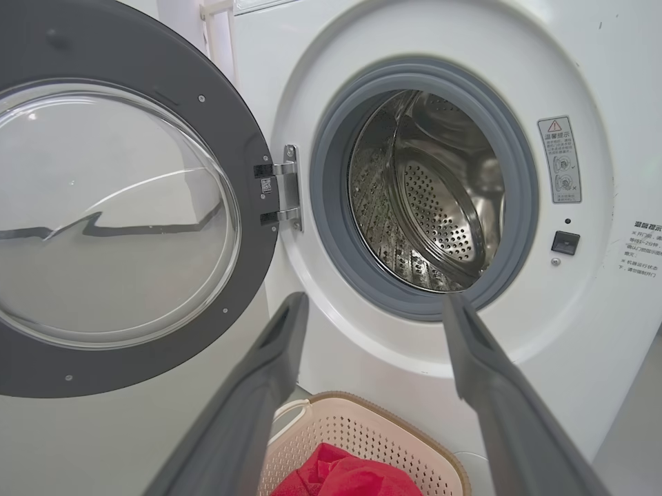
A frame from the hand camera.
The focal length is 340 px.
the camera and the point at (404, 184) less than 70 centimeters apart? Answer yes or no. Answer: No.
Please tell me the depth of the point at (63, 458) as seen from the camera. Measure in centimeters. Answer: 63.3 centimeters.
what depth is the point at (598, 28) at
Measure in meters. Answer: 0.251 meters.
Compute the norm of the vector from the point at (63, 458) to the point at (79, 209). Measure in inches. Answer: 21.7 inches.
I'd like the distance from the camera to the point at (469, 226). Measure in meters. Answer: 0.755 meters.
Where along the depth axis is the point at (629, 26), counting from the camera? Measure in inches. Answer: 9.3 inches.
